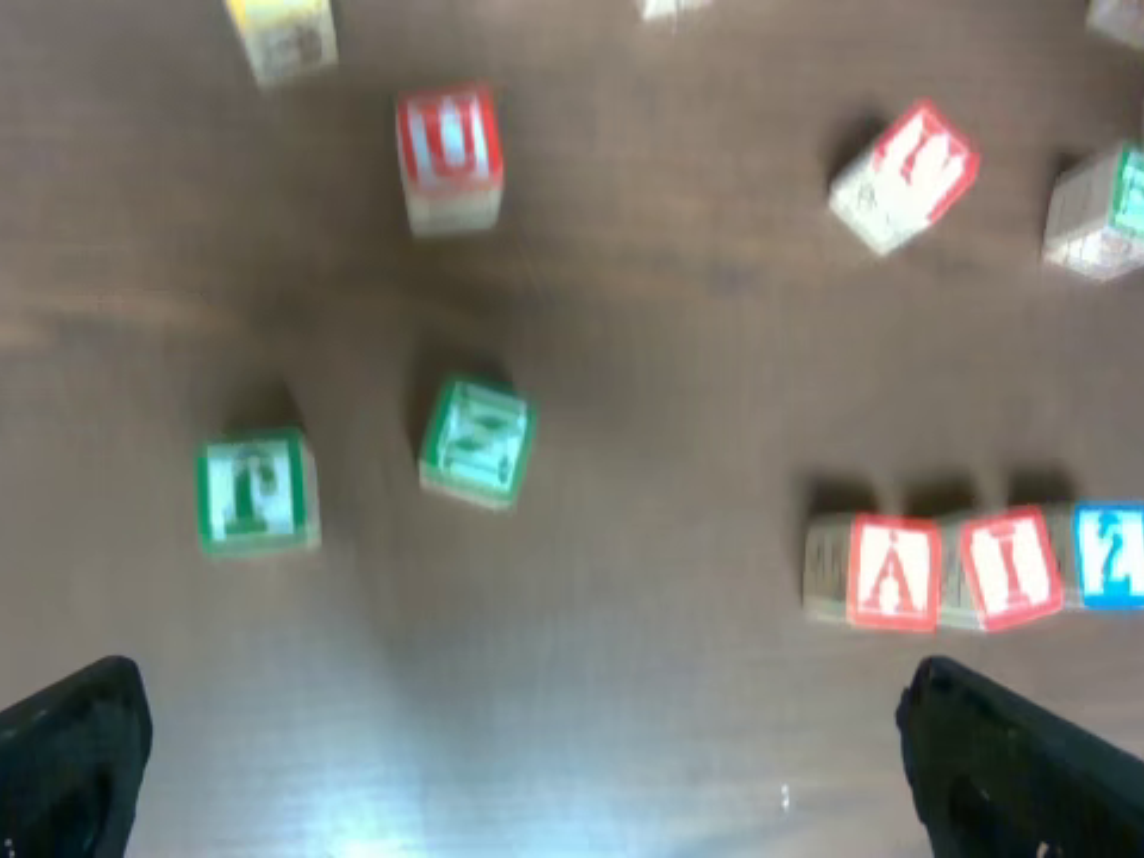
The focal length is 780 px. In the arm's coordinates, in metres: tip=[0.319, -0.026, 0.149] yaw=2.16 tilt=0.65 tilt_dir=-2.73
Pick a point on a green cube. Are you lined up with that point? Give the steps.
Green cube: at (477, 444)
Going straight down, the gripper lands at: (447, 622)
Offset right in the image ≈ 0.005 m
Offset up in the image ≈ 0.053 m
Image right, in the arm's axes = (cos(yaw), sin(yaw)) = (cos(2.16), sin(2.16)) = (-0.556, 0.831)
Image up, in the arm's axes = (-sin(yaw), cos(yaw)) = (-0.831, -0.556)
Move = offset right × image right + offset up × image up = 0.005 × (-0.556, 0.831) + 0.053 × (-0.831, -0.556) = (-0.047, -0.025) m
Target = tip + move = (0.319, -0.026) + (-0.047, -0.025) = (0.272, -0.051) m
Length of the move = √((-0.047)² + (-0.025)²) = 0.053 m
Lined up (within 0.02 m)? 0.053 ≥ 0.02, so no
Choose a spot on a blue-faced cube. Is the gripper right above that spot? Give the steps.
Blue-faced cube: at (1118, 582)
Going straight down, the gripper lands at: (447, 622)
Offset right in the image ≈ 0.214 m
Offset up in the image ≈ 0.014 m
Image right, in the arm's axes = (cos(yaw), sin(yaw)) = (cos(2.16), sin(2.16)) = (-0.556, 0.831)
Image up, in the arm's axes = (-sin(yaw), cos(yaw)) = (-0.831, -0.556)
Move = offset right × image right + offset up × image up = 0.214 × (-0.556, 0.831) + 0.014 × (-0.831, -0.556) = (-0.131, 0.170) m
Target = tip + move = (0.319, -0.026) + (-0.131, 0.170) = (0.188, 0.144) m
Length of the move = √((-0.131)² + 0.170²) = 0.215 m
Lined up (within 0.02 m)? 0.215 ≥ 0.02, so no
